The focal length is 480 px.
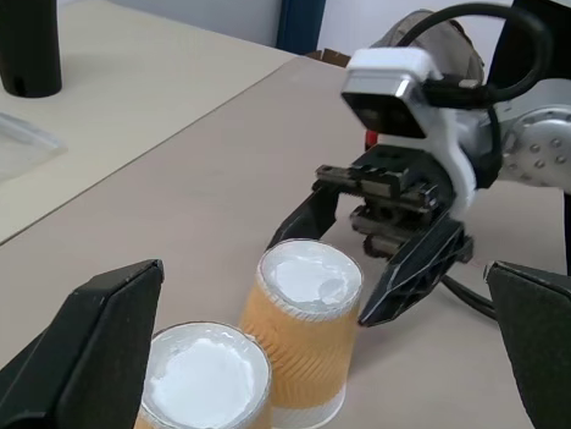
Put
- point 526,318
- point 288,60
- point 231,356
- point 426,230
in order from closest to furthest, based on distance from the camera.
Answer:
point 526,318, point 231,356, point 426,230, point 288,60

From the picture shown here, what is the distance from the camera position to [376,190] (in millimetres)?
280

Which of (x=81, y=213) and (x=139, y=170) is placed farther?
(x=139, y=170)

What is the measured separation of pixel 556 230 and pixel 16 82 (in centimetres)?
57.3

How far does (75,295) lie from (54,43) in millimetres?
545

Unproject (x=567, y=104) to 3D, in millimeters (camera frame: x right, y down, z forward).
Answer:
(176, -68, 304)

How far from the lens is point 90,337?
6.6cm

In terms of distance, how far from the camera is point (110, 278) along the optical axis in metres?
0.09

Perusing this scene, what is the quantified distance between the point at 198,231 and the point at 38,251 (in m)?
0.12

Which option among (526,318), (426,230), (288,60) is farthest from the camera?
(288,60)

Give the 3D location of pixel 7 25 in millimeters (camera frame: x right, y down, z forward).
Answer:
(-281, -192, 496)

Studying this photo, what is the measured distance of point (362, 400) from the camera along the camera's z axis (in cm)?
27.0

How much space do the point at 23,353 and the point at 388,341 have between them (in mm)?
272

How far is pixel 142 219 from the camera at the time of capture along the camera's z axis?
38.6cm

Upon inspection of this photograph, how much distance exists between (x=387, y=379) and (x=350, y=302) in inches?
3.79

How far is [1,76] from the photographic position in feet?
1.76

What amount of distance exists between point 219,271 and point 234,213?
7.8 centimetres

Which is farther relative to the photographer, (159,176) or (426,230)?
(159,176)

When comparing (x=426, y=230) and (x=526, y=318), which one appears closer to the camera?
(x=526, y=318)

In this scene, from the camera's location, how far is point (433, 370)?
0.29 meters

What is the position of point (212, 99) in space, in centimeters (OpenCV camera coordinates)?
(-8.9, -14.1, 60.4)

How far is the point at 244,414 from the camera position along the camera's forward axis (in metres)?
0.17

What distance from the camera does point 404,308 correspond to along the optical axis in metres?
0.24
